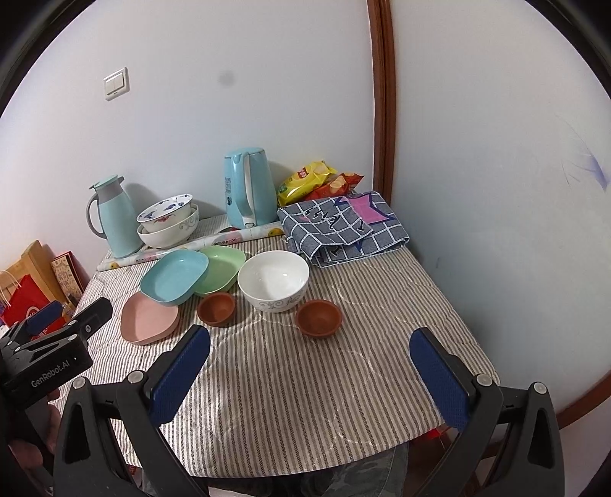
Q1. In the robot's view, is the white bowl at pixel <272, 280> wider than 17 cm?
1. Yes 2. No
A1. 2.

Q2. Locate the small brown bowl at pixel <319, 318> first; is the green plate at pixel <225, 261> on its left or right side in the image?
1. left 2. right
A2. 1.

Q3. In camera-relative terms, what left/right, up/down and forward/back movement carries the green plate at pixel <225, 261> to the position of the blue plate at pixel <170, 282>?
1. right 9 cm, down 4 cm, back 10 cm 2. left 9 cm, down 4 cm, back 10 cm 3. left 9 cm, up 4 cm, back 10 cm 4. right 9 cm, up 4 cm, back 10 cm
A3. 2.

Q4. Find the white bowl at pixel <272, 280> in the image. Is the blue plate at pixel <170, 282> to the right or left of it?
1. left 2. right
A4. 1.

